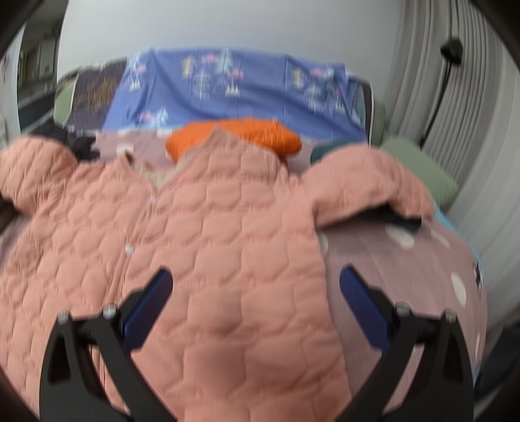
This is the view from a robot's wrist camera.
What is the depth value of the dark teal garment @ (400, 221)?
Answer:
0.327 meters
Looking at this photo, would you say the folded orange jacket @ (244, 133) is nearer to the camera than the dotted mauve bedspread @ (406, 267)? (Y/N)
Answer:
N
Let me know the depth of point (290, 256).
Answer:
0.214 meters
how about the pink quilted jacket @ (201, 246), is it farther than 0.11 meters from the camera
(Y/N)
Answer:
Y
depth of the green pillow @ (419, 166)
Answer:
0.723 meters
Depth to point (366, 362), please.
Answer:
0.139 meters
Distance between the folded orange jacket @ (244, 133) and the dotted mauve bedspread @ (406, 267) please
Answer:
0.376 meters
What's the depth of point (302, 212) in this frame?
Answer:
0.248 meters
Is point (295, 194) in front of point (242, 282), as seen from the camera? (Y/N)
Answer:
N
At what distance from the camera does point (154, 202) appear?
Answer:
0.280 meters
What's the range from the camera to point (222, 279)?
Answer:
0.194 meters
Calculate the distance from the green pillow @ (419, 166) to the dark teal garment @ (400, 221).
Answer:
0.685 meters
